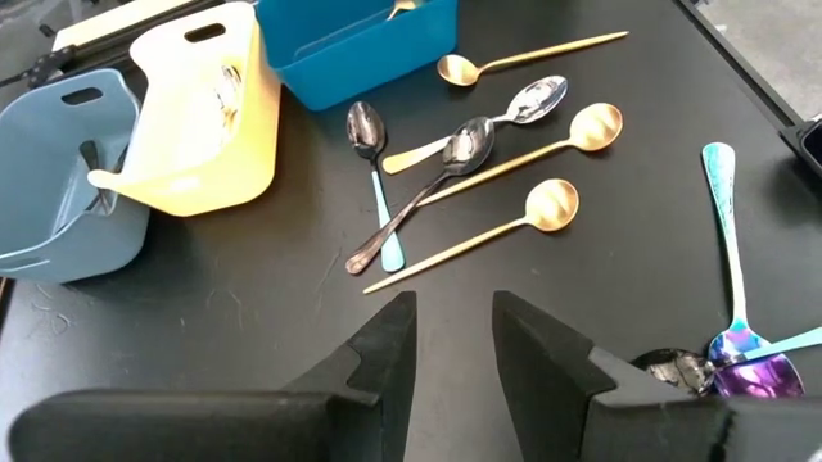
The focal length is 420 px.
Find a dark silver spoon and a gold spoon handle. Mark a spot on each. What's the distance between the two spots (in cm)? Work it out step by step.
Dark silver spoon: pixel (466, 152), depth ≈ 33.9 cm
Gold spoon handle: pixel (501, 230), depth ≈ 31.9 cm
Gap across the image ≈ 6.8 cm
Depth gap = 33.9 - 31.9 = 2.0 cm
Straight-line distance = sqrt(gap across the image^2 + depth gap^2) = sqrt(6.8^2 + 2.0^2) = 7.1 cm
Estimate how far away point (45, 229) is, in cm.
42.4
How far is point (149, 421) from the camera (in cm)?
3.5
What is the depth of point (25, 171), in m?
0.424
